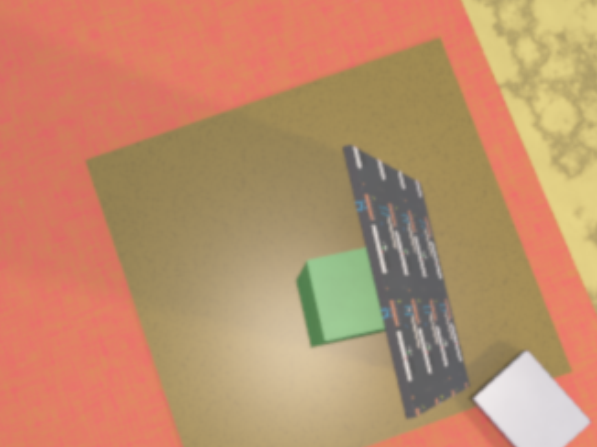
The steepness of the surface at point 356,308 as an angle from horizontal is 0 deg.
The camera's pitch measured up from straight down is 9 deg.
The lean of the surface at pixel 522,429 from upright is 90 deg.
